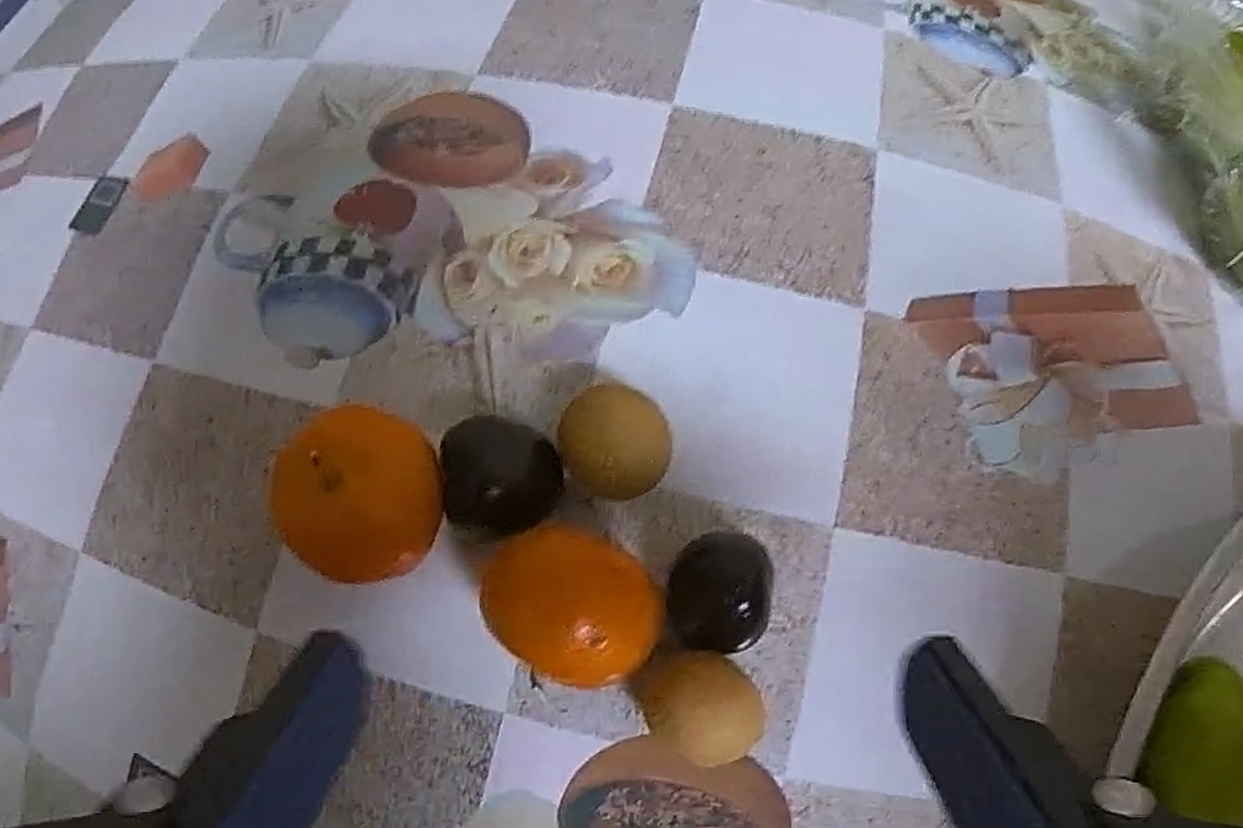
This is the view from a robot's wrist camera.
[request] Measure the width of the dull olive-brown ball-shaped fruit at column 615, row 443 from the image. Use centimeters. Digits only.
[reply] 2.5
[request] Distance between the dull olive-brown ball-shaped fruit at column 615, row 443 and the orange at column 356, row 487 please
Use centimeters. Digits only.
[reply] 5.6
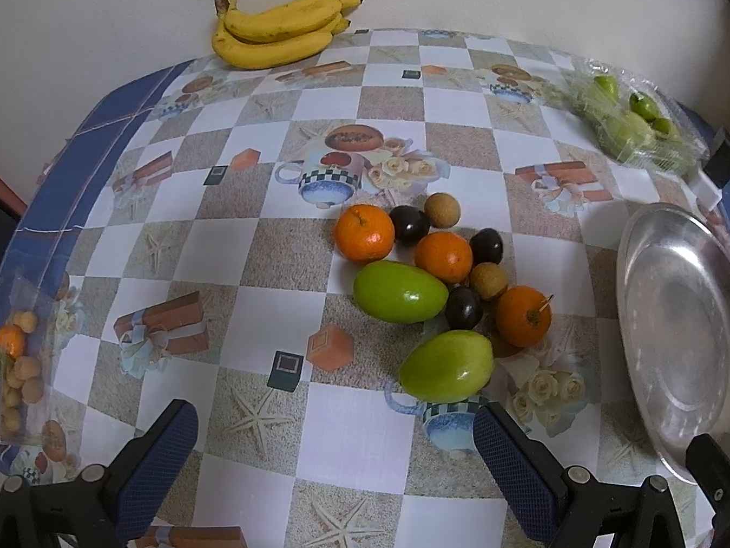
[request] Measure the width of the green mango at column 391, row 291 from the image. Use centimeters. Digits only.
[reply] 3.4
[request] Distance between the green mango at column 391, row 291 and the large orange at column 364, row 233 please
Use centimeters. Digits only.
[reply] 4.3
